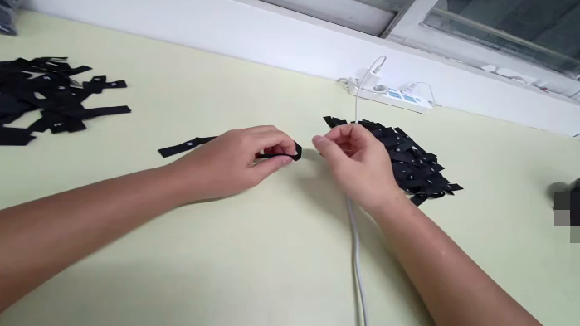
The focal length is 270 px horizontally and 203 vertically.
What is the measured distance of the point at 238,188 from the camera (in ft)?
0.910

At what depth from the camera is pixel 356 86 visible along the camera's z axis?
22.48 inches

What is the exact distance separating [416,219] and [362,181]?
6.6cm

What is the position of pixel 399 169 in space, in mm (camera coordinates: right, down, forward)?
(168, 13, 411)

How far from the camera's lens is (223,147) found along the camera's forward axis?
0.859 ft

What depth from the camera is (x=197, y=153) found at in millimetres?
262

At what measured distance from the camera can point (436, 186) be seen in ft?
1.387

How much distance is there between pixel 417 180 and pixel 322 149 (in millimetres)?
205

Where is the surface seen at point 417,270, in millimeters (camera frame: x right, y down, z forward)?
(115, 124, 268)

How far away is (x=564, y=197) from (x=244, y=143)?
0.601 meters

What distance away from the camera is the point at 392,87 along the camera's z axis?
646mm

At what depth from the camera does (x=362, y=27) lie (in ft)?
1.882

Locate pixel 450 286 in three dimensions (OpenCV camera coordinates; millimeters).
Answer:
(134, 133, 250)

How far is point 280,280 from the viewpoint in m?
0.273

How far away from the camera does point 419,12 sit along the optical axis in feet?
1.657
